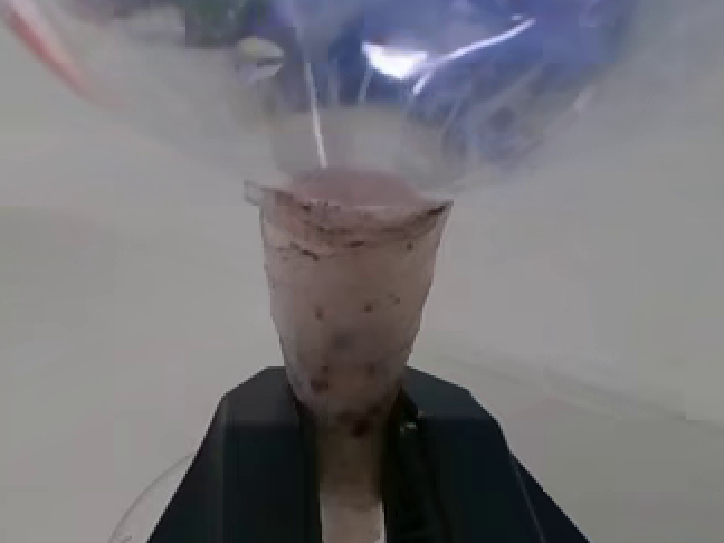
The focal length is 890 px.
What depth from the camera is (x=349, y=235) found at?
6.5cm

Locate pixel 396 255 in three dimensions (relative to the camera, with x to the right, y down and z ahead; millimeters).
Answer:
(3, -1, 70)

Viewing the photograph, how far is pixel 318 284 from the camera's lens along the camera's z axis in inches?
2.81

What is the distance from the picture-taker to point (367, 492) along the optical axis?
0.304ft

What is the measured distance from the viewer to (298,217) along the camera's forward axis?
65 mm

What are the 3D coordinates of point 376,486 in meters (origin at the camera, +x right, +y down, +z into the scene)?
(0.001, 0.022, 0.091)

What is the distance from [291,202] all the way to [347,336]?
0.01 m

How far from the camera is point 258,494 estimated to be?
0.07m

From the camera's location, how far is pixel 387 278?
0.236ft

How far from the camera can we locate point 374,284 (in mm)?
71

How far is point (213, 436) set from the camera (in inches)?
3.06

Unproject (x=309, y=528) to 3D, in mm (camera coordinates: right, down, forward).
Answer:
(-4, 20, 67)

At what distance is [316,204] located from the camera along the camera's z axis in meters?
0.07
